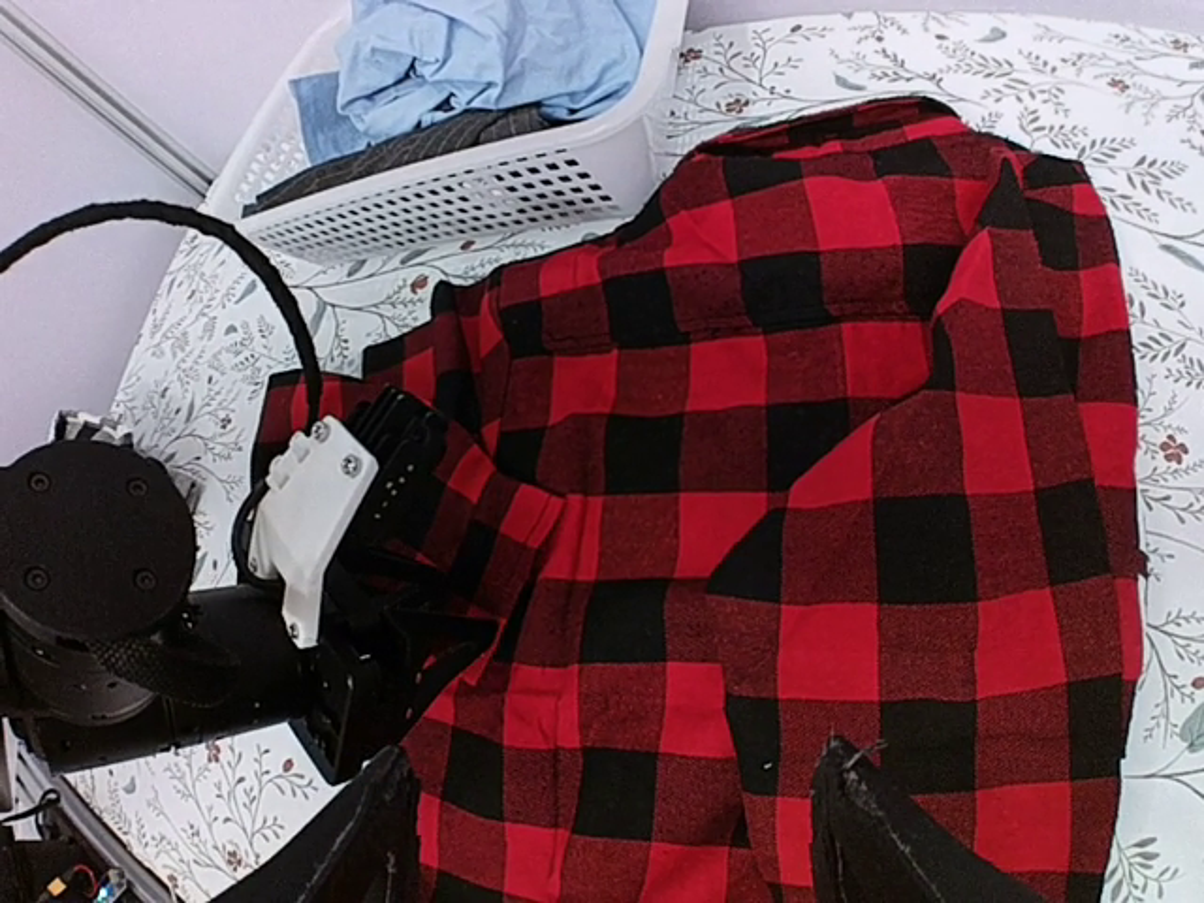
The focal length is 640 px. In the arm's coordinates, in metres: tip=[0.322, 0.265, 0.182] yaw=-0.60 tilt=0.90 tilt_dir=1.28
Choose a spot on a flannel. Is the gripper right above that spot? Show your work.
Flannel: pixel (783, 480)
Where the gripper would land: (759, 727)
Gap right in the picture ≈ 0.016 m
Gap up in the picture ≈ 0.104 m
Picture right, in the arm's axes = (cos(yaw), sin(yaw)) = (cos(-0.60), sin(-0.60)) = (0.825, -0.565)
Picture up, in the arm's axes = (-sin(yaw), cos(yaw)) = (0.565, 0.825)
Move = gap right · picture right + gap up · picture up = 0.016 · (0.825, -0.565) + 0.104 · (0.565, 0.825) = (0.072, 0.077) m
Goal = tip + move = (0.322, 0.265) + (0.072, 0.077) = (0.394, 0.342) m
Length of the move = √(0.072² + 0.077²) = 0.105 m
Lined up (within 0.02 m)? 0.105 ≥ 0.02, so no
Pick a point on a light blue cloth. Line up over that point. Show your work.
Light blue cloth: pixel (420, 61)
Where the gripper would land: (759, 727)
Gap right in the picture ≈ -0.155 m
Gap up in the picture ≈ 0.390 m
Picture right, in the arm's axes = (cos(yaw), sin(yaw)) = (cos(-0.60), sin(-0.60)) = (0.825, -0.565)
Picture up, in the arm's axes = (-sin(yaw), cos(yaw)) = (0.565, 0.825)
Move = gap right · picture right + gap up · picture up = -0.155 · (0.825, -0.565) + 0.390 · (0.565, 0.825) = (0.092, 0.409) m
Goal = tip + move = (0.322, 0.265) + (0.092, 0.409) = (0.414, 0.674) m
Length of the move = √(0.092² + 0.409²) = 0.419 m
Lined up to begin with (within 0.02 m)? 0.419 ≥ 0.02, so no
